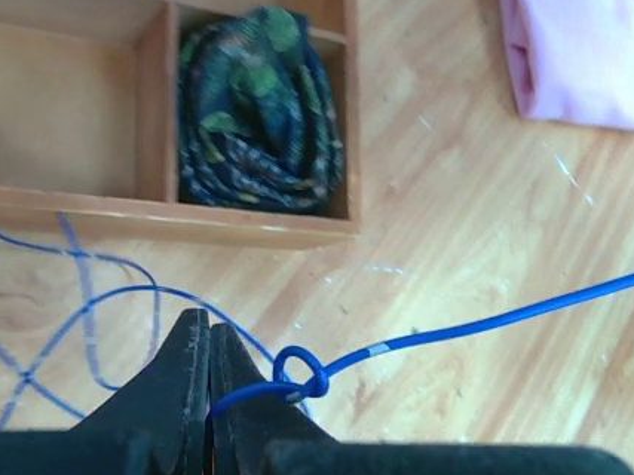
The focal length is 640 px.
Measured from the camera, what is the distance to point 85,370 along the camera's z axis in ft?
0.838

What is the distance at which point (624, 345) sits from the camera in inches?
17.73

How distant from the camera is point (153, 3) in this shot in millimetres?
248

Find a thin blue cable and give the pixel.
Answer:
(536, 310)

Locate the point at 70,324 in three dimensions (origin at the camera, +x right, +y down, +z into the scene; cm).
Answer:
(-10.3, 3.6, 25.4)

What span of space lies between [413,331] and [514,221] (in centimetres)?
10.5

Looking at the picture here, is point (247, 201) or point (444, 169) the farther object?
point (444, 169)

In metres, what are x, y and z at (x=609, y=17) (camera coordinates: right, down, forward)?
(0.181, -0.139, 0.439)

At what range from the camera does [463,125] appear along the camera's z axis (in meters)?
0.399

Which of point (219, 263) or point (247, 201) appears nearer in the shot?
point (247, 201)

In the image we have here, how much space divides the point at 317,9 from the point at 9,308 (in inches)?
7.88

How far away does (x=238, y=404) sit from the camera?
9.1cm

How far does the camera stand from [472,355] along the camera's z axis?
376 mm

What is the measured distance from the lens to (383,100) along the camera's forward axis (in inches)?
14.44

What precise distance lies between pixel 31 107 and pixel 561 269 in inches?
12.93

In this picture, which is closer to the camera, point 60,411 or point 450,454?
point 450,454

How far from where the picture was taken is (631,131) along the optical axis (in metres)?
0.489

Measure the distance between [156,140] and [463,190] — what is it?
0.671 ft
